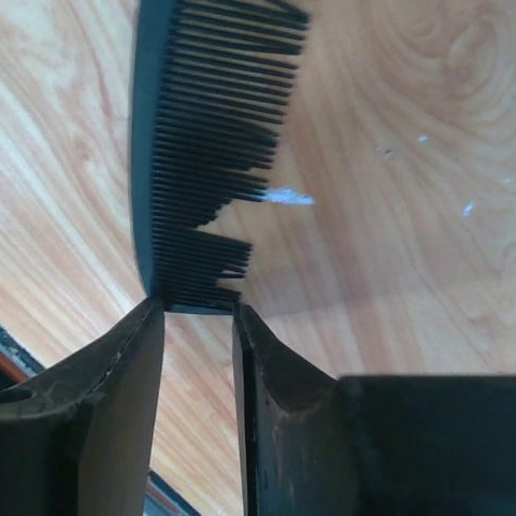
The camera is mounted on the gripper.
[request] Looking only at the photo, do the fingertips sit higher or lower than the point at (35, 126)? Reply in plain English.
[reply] In the photo, the fingertips appear lower than the point at (35, 126).
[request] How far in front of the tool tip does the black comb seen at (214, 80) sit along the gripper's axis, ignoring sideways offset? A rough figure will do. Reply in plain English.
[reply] Along where the gripper points, the separation between its tips and the black comb seen at (214, 80) is 16 millimetres.
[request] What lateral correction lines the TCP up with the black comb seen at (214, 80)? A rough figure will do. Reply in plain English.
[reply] The left/right displacement of the black comb seen at (214, 80) relative to the tool tip is 6 millimetres to the right.
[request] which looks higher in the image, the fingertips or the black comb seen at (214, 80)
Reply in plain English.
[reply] In the image, the black comb seen at (214, 80) appears higher than the fingertips.
